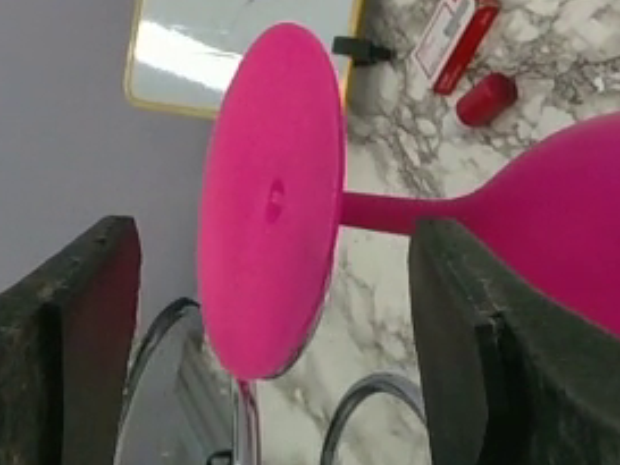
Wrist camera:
[INFO] camera-to-point at (166, 432) distance (centimeters): 100.2
[INFO] range the point at (466, 275) to the point at (166, 432) (centimeters): 93.0
[INFO] farther item, the point at (466, 275) vs the point at (307, 112): point at (307, 112)
[INFO] distance camera to the point at (518, 248) (centimeters): 20.2
